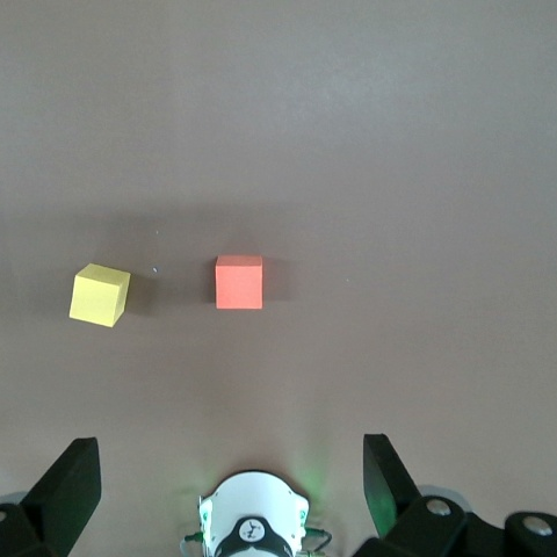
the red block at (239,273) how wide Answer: 6.0 cm
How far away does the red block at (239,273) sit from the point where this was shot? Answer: 59.8 cm
